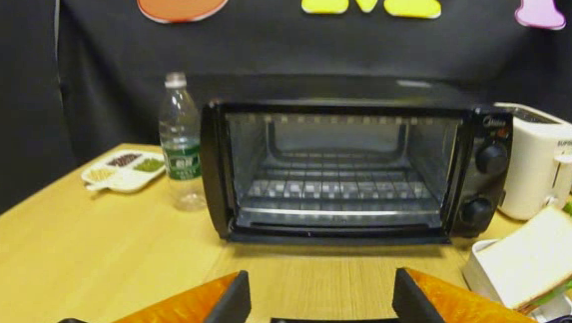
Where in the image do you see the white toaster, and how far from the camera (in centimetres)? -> (x=540, y=174), 31.5 cm
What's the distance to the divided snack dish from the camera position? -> 55.5 cm
